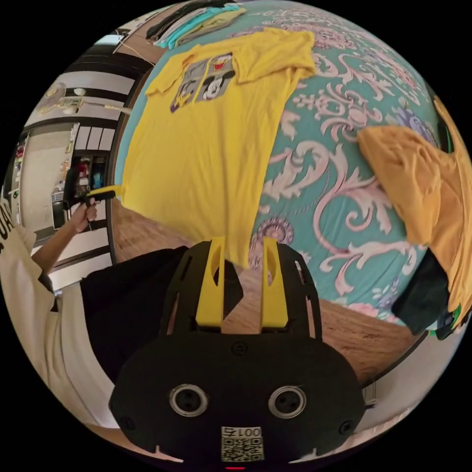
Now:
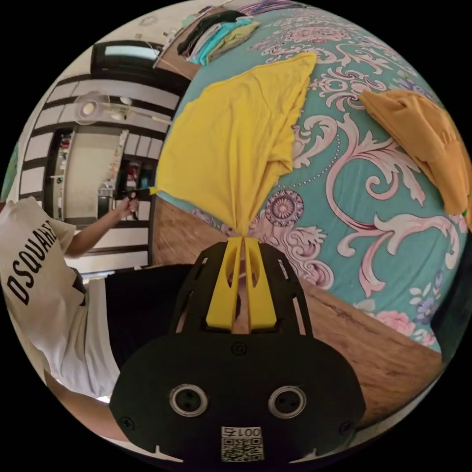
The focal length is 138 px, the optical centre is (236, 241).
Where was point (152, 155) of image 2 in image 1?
[103, 147]
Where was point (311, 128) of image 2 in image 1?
[304, 155]
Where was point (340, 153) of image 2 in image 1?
[329, 188]
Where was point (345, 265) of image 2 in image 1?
[324, 277]
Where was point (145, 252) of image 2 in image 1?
[108, 254]
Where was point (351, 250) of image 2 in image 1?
[329, 268]
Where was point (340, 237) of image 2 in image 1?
[322, 259]
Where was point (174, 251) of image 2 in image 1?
[138, 249]
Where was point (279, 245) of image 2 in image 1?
hidden
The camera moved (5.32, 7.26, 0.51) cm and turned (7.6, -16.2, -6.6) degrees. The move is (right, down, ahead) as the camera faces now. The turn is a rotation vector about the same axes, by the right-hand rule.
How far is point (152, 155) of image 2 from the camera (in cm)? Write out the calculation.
Match in image 1: (103, 147)
Lens distortion: too large to triangulate
Depth: about 212.9 cm
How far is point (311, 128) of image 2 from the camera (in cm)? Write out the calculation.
Match in image 1: (304, 155)
Lens distortion: too large to triangulate
Depth: about 14.5 cm
